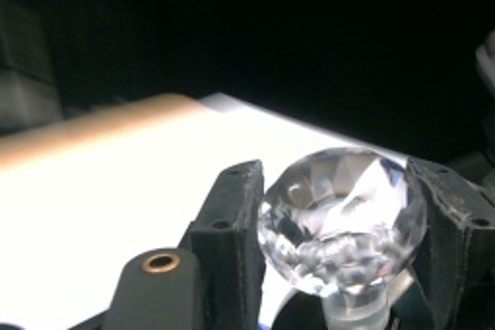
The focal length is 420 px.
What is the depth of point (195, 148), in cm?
52.0
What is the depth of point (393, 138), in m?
1.056
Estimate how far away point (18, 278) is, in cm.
29.8
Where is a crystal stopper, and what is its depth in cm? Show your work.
Location: (342, 214)
Edge pixels: (292, 167), (391, 279)
Size in pixels = √((391 − 292)² + (279 − 167)²) = 149 px
Actual size ≈ 3.3 cm
Depth = focal length × actual size / size in pixels = 420 × 3.3 / 149 = 9.3 cm
